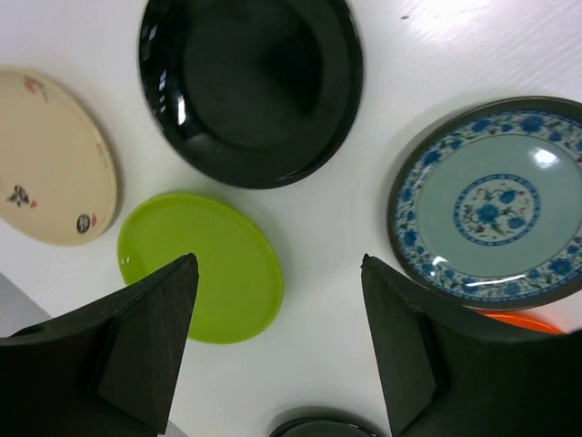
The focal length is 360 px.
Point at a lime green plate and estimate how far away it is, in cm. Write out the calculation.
Location: (239, 298)
Opposite edges: (136, 208), (270, 321)
Apparent span = sqrt((270 - 136)^2 + (321 - 208)^2) = 175 px
Actual span: about 14.8 cm
Distance = focal length * actual span / apparent span = 360 * 14.8 / 175 = 30.4 cm
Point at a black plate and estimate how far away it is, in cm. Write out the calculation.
Location: (251, 82)
Opposite edges: (145, 94), (360, 94)
Apparent span = 360 - 145 = 215 px
Actual span: about 14.6 cm
Distance = focal length * actual span / apparent span = 360 * 14.6 / 215 = 24.4 cm
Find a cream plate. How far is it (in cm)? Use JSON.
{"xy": [57, 172], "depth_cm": 30.5}
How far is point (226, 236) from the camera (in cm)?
29.3
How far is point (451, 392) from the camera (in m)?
0.07
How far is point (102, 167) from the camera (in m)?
0.29
